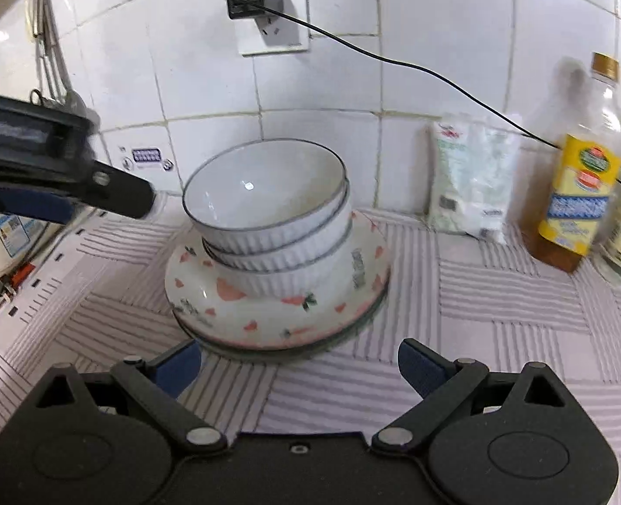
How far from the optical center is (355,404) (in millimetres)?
214

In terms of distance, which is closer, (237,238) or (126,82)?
(237,238)

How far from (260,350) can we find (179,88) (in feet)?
1.20

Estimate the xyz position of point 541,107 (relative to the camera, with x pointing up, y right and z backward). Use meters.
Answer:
(0.172, 0.268, -0.278)

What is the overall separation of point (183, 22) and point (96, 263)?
1.085 ft

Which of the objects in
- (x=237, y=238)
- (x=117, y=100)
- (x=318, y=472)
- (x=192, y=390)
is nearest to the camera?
(x=318, y=472)

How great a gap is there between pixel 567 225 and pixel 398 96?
0.794ft

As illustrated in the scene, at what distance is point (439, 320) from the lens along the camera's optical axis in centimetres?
26.9

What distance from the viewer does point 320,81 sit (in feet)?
1.11

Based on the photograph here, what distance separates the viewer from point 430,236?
36.4cm

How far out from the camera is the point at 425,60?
0.29 m

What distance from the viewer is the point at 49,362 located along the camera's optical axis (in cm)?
23.8

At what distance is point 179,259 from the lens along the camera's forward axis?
11.35 inches

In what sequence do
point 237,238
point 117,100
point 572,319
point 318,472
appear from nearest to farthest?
point 318,472
point 237,238
point 572,319
point 117,100

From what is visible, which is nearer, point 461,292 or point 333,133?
point 461,292

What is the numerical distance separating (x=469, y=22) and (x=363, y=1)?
0.11 metres

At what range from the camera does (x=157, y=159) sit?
0.46 m

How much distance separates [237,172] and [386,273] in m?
0.14

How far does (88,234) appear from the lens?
40.2 cm

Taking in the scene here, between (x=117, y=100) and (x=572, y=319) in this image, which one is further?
(x=117, y=100)

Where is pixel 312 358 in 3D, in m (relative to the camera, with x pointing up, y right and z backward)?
(-0.083, 0.002, -0.247)

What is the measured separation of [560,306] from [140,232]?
520 mm

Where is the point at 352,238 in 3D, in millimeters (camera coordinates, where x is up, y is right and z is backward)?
(14, 40, -311)
